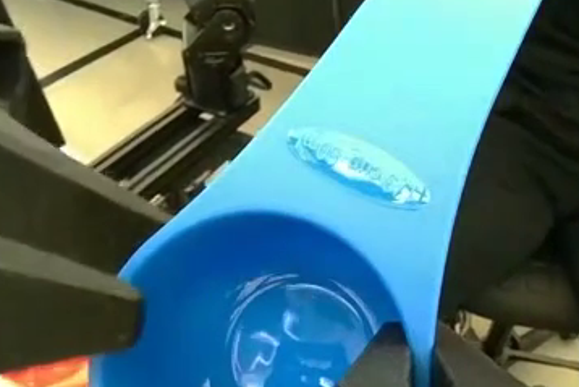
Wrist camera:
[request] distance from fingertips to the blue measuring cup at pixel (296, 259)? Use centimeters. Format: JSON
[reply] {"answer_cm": 3.4}
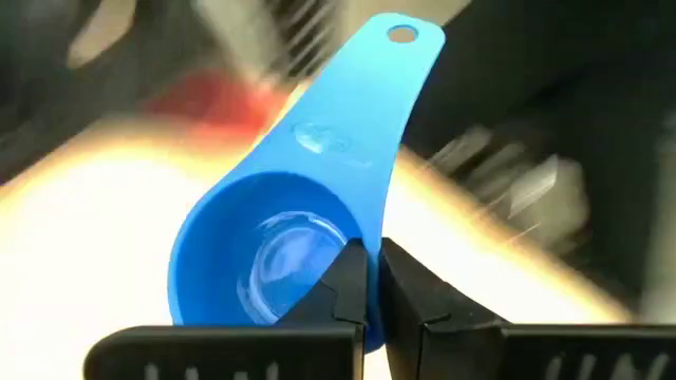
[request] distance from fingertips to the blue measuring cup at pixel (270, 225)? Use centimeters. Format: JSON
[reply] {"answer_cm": 4.6}
